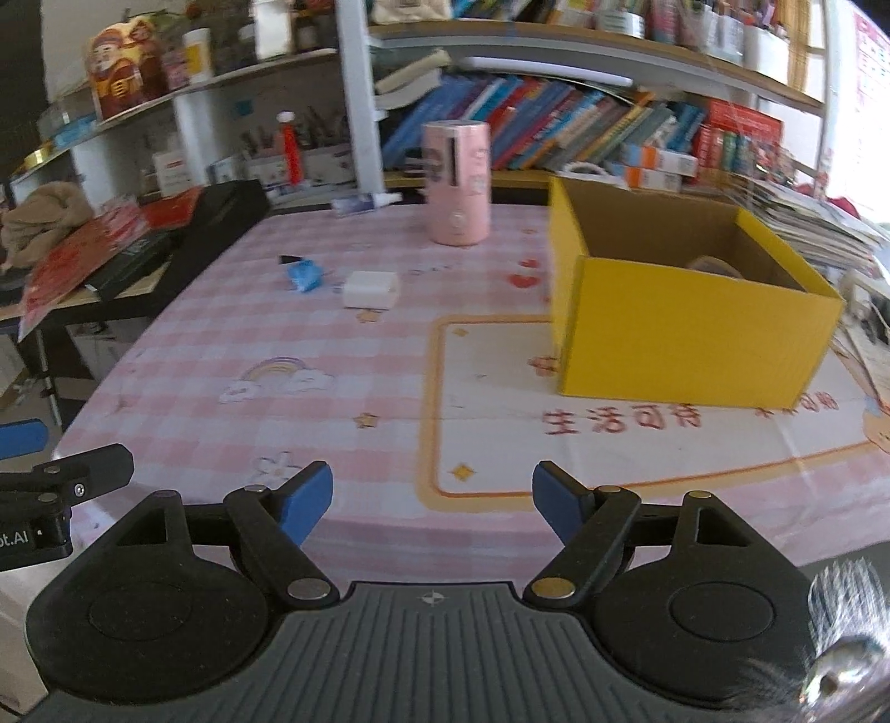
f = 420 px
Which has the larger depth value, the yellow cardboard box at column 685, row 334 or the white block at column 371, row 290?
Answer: The white block is farther.
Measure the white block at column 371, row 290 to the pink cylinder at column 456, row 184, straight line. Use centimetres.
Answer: Just about 18.7 centimetres.
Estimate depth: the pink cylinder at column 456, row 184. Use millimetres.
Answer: I'd estimate 478 millimetres.
